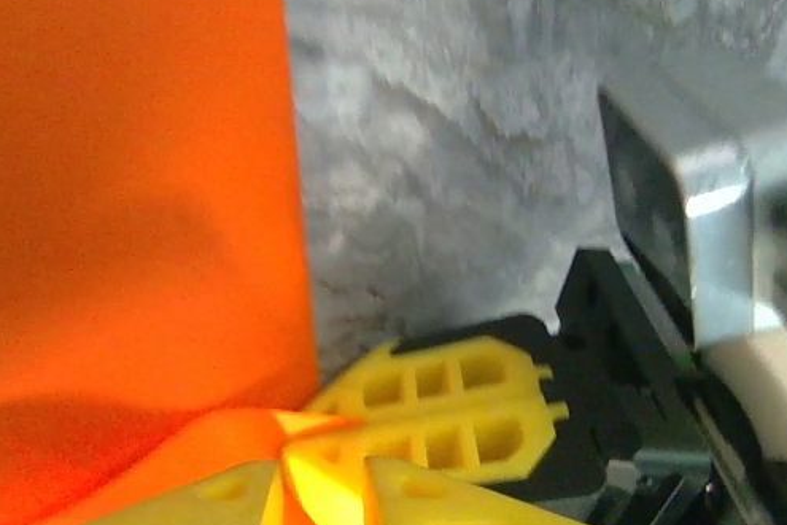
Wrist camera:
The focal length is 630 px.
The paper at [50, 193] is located 0.072m from the end effector's fingertips.
